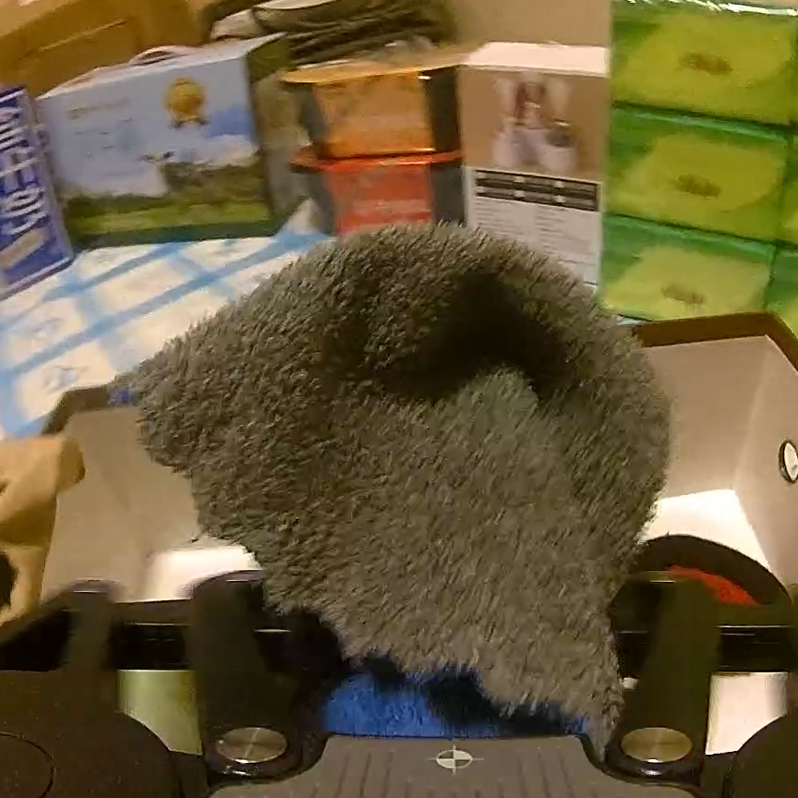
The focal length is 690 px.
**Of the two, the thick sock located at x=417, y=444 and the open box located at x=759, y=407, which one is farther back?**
the open box

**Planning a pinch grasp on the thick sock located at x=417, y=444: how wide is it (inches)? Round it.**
3 in

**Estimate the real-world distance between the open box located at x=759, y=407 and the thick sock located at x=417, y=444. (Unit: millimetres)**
276 mm

